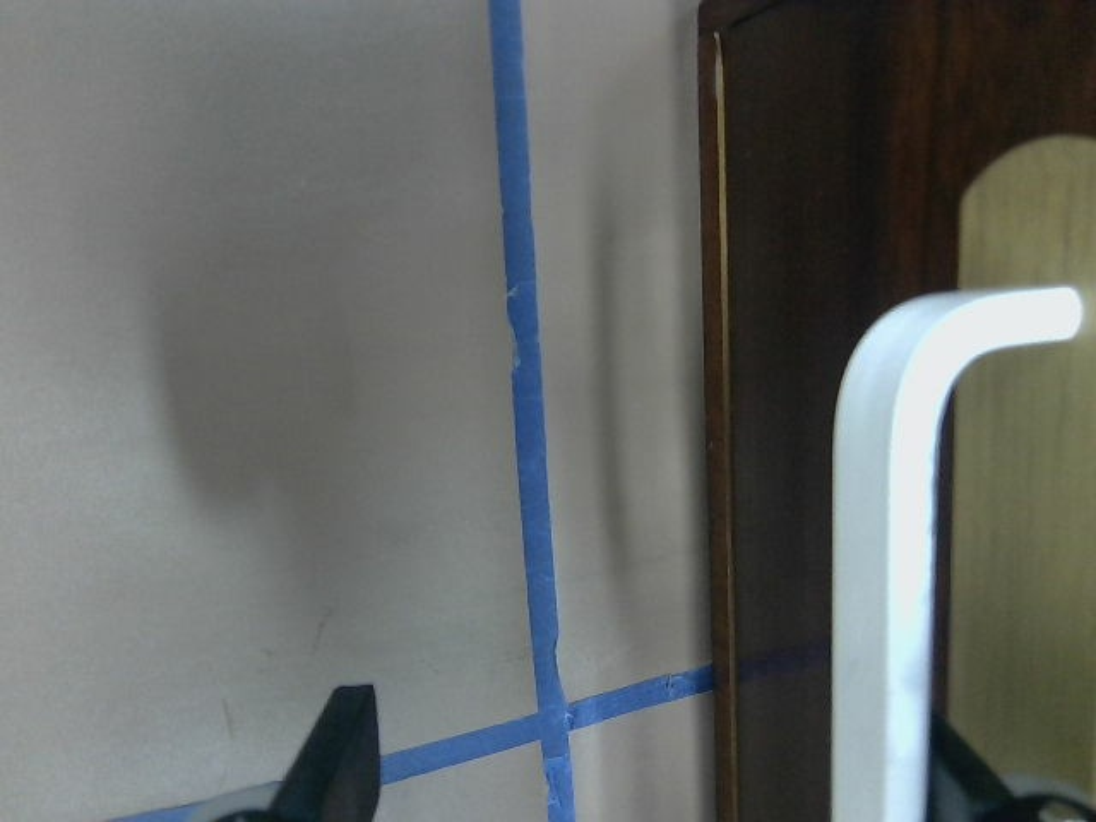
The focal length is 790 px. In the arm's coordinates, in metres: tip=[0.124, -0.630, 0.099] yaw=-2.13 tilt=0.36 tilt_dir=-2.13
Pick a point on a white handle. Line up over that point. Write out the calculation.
White handle: pixel (903, 369)
Going straight down, the gripper lands at: (481, 560)
Gap right in the picture ~ 0.035 m
Gap up in the picture ~ 0.067 m
Picture right, in the arm's axes = (cos(yaw), sin(yaw)) = (cos(-2.13), sin(-2.13)) = (-0.531, -0.848)
Picture up, in the arm's axes = (-sin(yaw), cos(yaw)) = (0.848, -0.531)
Move = gap right * picture right + gap up * picture up = 0.035 * (-0.531, -0.848) + 0.067 * (0.848, -0.531) = (0.038, -0.065) m
Target = tip + move = (0.124, -0.630) + (0.038, -0.065) = (0.162, -0.695) m
Distance to move = sqrt(0.038**2 + (-0.065)**2) = 0.075 m
Already lined up (within 0.02 m)? 0.075 >= 0.02, so no
